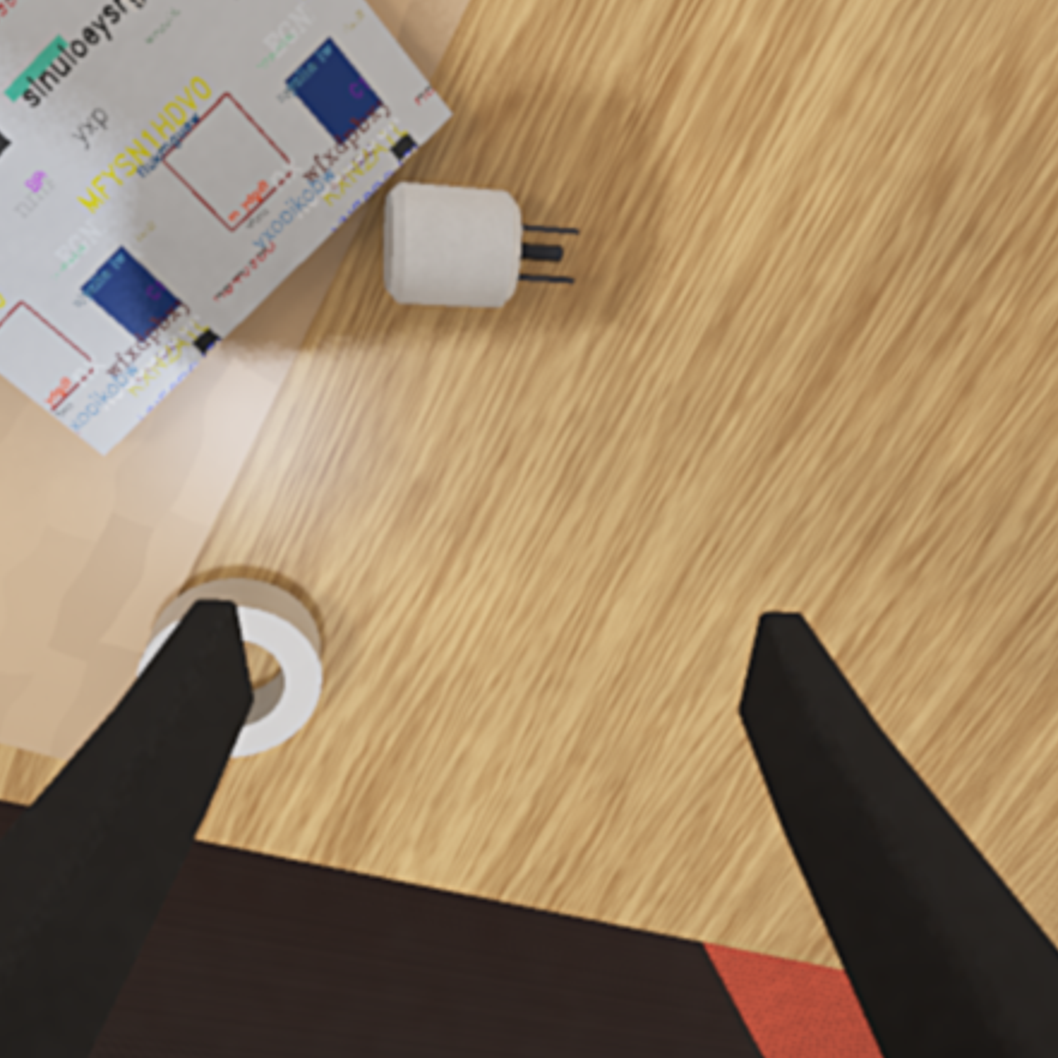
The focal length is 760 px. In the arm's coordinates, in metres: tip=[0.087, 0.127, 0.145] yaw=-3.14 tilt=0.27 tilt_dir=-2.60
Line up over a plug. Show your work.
Plug: at (459, 245)
Going straight down, the gripper lands at: (400, 428)
Error right in the picture ≈ 0.012 m
Error up in the picture ≈ 0.055 m
Picture right, in the arm's axes = (cos(yaw), sin(yaw)) = (cos(-3.14), sin(-3.14)) = (-1.000, -0.002)
Picture up, in the arm's axes = (-sin(yaw), cos(yaw)) = (0.002, -1.000)
Move = error right × picture right + error up × picture up = 0.012 × (-1.000, -0.002) + 0.055 × (0.002, -1.000) = (-0.012, -0.055) m
Target = tip + move = (0.087, 0.127) + (-0.012, -0.055) = (0.075, 0.072) m
Distance to move = √((-0.012)² + (-0.055)²) = 0.056 m
Lined up already (within 0.02 m)? 0.056 ≥ 0.02, so no
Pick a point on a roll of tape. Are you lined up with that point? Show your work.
Roll of tape: at (272, 629)
Going straight down, the gripper lands at: (400, 428)
Error right in the picture ≈ -0.043 m
Error up in the picture ≈ -0.056 m
Picture right, in the arm's axes = (cos(yaw), sin(yaw)) = (cos(-3.14), sin(-3.14)) = (-1.000, -0.002)
Picture up, in the arm's axes = (-sin(yaw), cos(yaw)) = (0.002, -1.000)
Move = error right × picture right + error up × picture up = -0.043 × (-1.000, -0.002) + (-0.056) × (0.002, -1.000) = (0.043, 0.056) m
Target = tip + move = (0.087, 0.127) + (0.043, 0.056) = (0.130, 0.183) m
Distance to move = √(0.043² + 0.056²) = 0.071 m
Lined up (within 0.02 m)? 0.071 ≥ 0.02, so no
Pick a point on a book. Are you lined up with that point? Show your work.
Book: at (92, 97)
Going straight down, the gripper lands at: (400, 428)
Error right in the picture ≈ -0.071 m
Error up in the picture ≈ 0.086 m
Picture right, in the arm's axes = (cos(yaw), sin(yaw)) = (cos(-3.14), sin(-3.14)) = (-1.000, -0.002)
Picture up, in the arm's axes = (-sin(yaw), cos(yaw)) = (0.002, -1.000)
Move = error right × picture right + error up × picture up = -0.071 × (-1.000, -0.002) + 0.086 × (0.002, -1.000) = (0.071, -0.086) m
Target = tip + move = (0.087, 0.127) + (0.071, -0.086) = (0.158, 0.041) m
Distance to move = √(0.071² + (-0.086)²) = 0.112 m
Lined up (within 0.02 m)? 0.112 ≥ 0.02, so no
